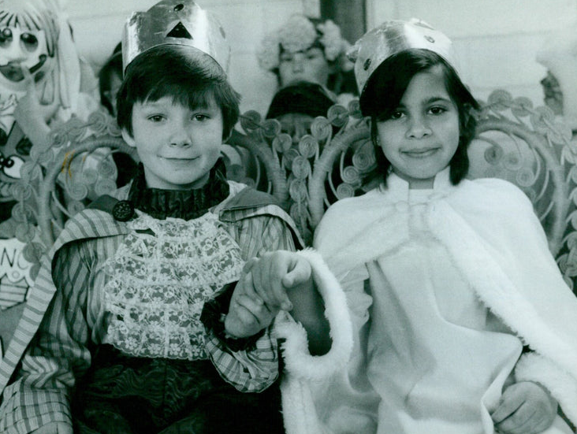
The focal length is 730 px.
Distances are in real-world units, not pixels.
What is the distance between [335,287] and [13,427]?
0.58 metres

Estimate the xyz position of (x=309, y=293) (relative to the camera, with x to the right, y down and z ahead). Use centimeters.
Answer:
(3, 12, 118)

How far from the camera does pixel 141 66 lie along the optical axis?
1292 mm

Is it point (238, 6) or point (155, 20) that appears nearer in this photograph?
point (155, 20)

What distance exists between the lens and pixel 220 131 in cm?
133

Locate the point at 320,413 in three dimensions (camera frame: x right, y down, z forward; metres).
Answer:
(0.05, 0.33, 1.23)

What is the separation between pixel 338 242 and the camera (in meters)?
1.33

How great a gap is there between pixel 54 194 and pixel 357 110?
0.63 meters

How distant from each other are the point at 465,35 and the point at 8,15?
972mm

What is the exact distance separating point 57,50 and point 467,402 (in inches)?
43.9

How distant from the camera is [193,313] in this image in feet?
4.11

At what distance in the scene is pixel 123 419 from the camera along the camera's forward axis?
3.97ft

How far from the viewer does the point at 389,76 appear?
51.5 inches

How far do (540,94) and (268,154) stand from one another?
608mm

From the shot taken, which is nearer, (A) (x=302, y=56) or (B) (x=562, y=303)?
(B) (x=562, y=303)

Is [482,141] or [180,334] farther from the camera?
[482,141]

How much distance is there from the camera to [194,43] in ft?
4.26

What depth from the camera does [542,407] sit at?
3.86ft

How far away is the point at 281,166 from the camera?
4.84 ft

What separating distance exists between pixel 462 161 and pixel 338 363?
454mm

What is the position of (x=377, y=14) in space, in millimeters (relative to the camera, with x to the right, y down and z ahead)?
(192, -439, 1586)
